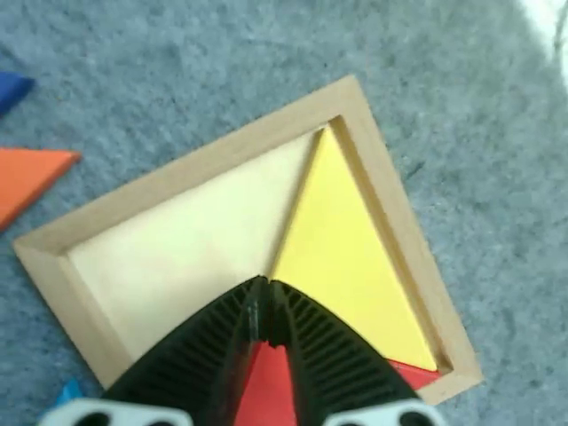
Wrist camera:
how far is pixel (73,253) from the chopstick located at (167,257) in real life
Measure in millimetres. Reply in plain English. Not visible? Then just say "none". none
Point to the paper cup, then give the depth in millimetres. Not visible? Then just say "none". none
